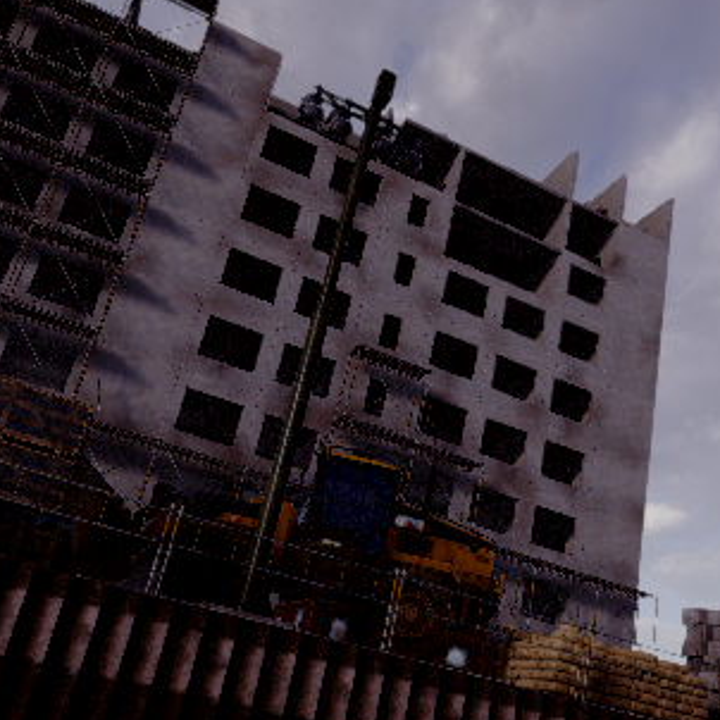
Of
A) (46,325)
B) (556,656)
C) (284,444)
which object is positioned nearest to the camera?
(284,444)

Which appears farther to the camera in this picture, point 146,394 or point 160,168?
point 160,168

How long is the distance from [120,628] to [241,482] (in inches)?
944

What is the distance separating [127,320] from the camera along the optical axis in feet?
121

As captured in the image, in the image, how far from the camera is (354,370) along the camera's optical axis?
127 ft

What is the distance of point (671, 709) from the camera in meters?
14.7

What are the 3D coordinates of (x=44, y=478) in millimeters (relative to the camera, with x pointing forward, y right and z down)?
(11841, -4914, 1882)

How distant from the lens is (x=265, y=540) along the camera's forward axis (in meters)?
12.5

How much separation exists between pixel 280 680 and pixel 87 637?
114 inches

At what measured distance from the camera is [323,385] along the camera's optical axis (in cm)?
4341

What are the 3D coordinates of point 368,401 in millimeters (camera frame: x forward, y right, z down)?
(45559, 525, 2669)

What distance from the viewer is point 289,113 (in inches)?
1954

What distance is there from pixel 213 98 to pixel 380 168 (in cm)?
984

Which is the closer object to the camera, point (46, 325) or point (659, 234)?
point (46, 325)

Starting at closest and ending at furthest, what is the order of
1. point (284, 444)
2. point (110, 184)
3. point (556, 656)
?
point (284, 444), point (556, 656), point (110, 184)

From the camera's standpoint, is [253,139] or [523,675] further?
[253,139]

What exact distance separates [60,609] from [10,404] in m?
3.40

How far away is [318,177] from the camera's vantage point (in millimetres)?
43740

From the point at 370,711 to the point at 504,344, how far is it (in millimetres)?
34857

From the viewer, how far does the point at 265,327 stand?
39473mm

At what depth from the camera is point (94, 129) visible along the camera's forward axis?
39.8 meters

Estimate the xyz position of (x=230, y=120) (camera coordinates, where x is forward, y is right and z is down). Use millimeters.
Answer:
(42828, -6930, -12587)

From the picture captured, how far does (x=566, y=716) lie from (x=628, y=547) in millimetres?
33176
